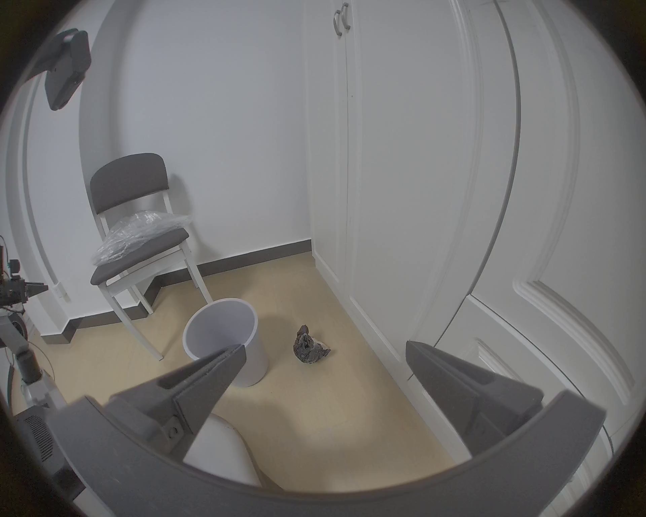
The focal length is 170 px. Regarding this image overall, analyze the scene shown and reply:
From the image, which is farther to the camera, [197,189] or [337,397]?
[197,189]

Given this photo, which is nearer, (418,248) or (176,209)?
(418,248)

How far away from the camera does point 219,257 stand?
1.01 m

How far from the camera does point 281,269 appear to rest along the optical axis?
3.538ft

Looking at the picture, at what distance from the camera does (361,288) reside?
56.3cm

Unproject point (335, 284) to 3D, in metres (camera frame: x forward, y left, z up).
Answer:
(0.782, -0.054, -0.115)

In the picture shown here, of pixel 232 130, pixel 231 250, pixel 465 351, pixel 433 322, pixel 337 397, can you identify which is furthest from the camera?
pixel 231 250

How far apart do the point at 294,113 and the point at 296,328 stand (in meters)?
1.10

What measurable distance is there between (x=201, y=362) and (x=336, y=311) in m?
0.76

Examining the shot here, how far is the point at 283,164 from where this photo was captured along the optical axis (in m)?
0.91

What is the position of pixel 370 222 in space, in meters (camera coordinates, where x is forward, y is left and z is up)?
(0.436, -0.122, 0.094)

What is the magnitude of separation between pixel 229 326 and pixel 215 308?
9.3 cm

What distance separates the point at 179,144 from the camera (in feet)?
2.06

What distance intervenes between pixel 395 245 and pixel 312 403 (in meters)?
0.52

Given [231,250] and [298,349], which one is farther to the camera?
[231,250]

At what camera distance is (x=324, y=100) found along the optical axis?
18.08 inches

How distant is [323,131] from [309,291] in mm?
728

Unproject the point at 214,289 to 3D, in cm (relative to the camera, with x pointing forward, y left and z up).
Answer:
(90.8, 64.0, -17.6)

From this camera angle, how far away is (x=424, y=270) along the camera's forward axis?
0.30 metres

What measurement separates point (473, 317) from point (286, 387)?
1.845ft

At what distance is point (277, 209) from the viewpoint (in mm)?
1024

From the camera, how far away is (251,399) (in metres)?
0.45

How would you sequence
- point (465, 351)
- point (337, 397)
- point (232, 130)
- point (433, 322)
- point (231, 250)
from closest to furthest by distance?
point (465, 351) < point (433, 322) < point (337, 397) < point (232, 130) < point (231, 250)
